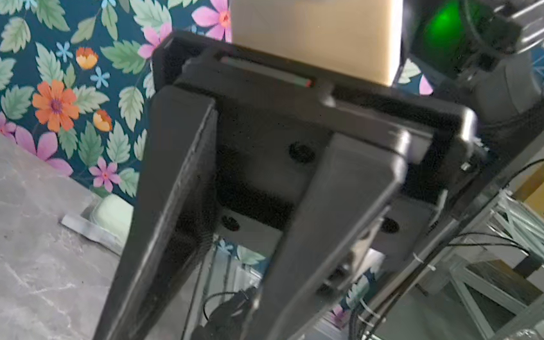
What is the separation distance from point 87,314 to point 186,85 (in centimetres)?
44.7

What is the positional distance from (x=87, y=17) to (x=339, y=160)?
0.66 metres

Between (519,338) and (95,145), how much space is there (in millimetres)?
799

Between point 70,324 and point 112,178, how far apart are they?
13.13 inches

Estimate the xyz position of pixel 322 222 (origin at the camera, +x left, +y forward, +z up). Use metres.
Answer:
(-0.011, 0.115, -0.013)

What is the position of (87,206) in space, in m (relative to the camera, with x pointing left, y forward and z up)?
(0.300, 0.643, -0.056)

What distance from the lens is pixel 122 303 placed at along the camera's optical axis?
10.8cm

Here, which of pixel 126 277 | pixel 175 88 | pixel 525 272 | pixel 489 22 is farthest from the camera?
pixel 525 272

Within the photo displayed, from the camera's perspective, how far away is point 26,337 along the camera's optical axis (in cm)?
41.1

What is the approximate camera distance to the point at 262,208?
163 millimetres

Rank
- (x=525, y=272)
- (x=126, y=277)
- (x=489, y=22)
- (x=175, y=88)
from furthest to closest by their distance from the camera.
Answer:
1. (x=525, y=272)
2. (x=489, y=22)
3. (x=175, y=88)
4. (x=126, y=277)

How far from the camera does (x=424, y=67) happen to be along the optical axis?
23.9cm

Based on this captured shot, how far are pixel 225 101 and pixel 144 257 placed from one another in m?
0.05

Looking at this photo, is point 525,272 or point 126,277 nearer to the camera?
point 126,277

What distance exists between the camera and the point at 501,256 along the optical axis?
2.408ft

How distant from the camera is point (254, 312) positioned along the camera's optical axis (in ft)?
0.35

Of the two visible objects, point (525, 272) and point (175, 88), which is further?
point (525, 272)

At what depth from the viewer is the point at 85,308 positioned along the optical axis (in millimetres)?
492

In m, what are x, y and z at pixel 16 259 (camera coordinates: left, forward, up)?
(0.320, 0.478, -0.105)

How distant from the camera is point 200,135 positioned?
0.425 feet

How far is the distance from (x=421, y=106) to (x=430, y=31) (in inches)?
4.08

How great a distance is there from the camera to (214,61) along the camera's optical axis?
14.1 cm

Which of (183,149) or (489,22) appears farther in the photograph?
(489,22)
